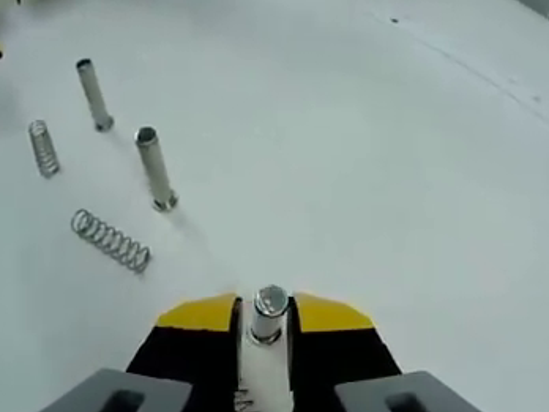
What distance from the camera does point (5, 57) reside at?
280 millimetres

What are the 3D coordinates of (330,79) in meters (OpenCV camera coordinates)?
(0.052, -0.112, 0.283)

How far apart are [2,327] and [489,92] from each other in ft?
1.561

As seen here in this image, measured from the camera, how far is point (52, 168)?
0.645ft

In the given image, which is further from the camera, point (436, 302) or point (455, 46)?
point (455, 46)

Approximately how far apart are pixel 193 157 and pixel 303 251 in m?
0.097

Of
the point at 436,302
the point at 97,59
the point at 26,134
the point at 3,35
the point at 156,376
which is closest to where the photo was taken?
the point at 156,376

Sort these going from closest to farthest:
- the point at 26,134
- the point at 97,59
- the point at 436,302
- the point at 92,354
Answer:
the point at 92,354 < the point at 436,302 < the point at 26,134 < the point at 97,59

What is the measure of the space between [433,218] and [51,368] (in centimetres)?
24.3

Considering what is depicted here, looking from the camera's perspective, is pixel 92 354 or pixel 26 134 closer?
pixel 92 354

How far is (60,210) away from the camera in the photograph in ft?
0.603

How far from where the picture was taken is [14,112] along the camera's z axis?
0.228m

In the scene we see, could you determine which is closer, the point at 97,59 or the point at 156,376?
the point at 156,376

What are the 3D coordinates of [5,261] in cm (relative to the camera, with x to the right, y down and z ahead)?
(-16.6, 4.4, 15.8)

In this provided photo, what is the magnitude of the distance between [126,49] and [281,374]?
32.0cm

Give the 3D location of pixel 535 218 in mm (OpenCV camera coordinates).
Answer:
(212, 21, 210)

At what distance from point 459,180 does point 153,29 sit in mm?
343

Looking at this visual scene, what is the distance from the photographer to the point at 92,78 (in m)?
0.190

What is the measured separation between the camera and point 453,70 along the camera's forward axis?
0.320m

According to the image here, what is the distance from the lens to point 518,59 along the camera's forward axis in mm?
376

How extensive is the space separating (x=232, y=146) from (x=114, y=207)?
9.1 centimetres

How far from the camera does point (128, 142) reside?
22.1cm

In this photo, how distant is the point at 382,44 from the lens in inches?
13.08
